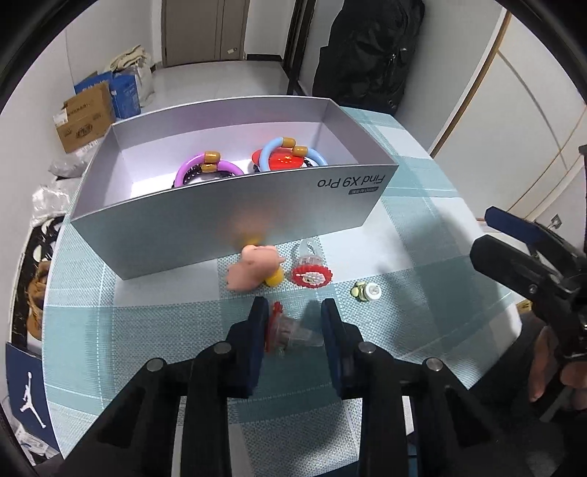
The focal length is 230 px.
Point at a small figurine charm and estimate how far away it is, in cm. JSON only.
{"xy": [259, 264], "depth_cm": 12.0}
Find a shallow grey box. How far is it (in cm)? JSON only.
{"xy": [143, 226], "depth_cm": 9.0}
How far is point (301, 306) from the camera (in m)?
0.132
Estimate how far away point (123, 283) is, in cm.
11.7
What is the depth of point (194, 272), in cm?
13.1
